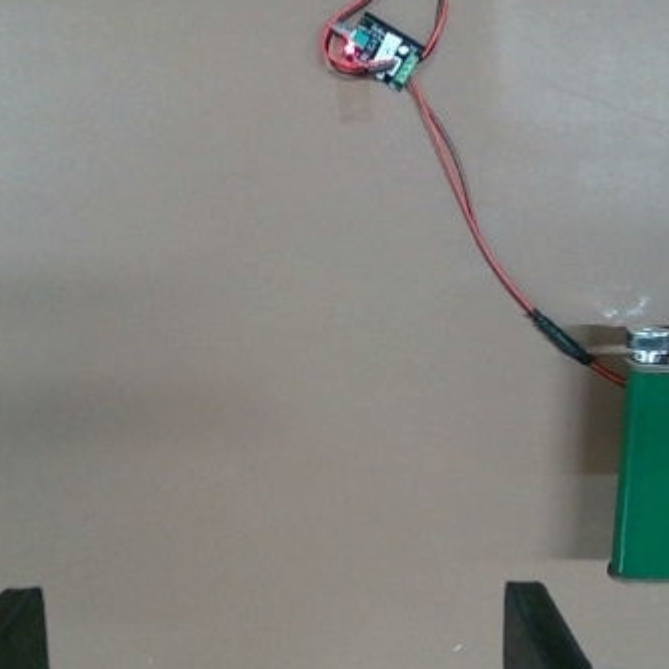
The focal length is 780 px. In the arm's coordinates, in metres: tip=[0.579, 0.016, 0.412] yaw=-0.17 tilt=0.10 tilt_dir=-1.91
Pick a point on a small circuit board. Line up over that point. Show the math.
Small circuit board: at (377, 45)
Spot straight below the gripper: (323, 289)
Offset right in the image ≈ 0.041 m
Offset up in the image ≈ 0.172 m
Image right, in the arm's axes = (cos(yaw), sin(yaw)) = (cos(-0.17), sin(-0.17)) = (0.986, -0.169)
Image up, in the arm's axes = (-sin(yaw), cos(yaw)) = (0.169, 0.986)
Move = offset right × image right + offset up × image up = 0.041 × (0.986, -0.169) + 0.172 × (0.169, 0.986) = (0.069, 0.163) m
New position = tip + move = (0.579, 0.016) + (0.069, 0.163) = (0.648, 0.179) m
Distance to move = √(0.069² + 0.163²) = 0.177 m
Lined up before the move (within 0.02 m)? 0.177 ≥ 0.02, so no
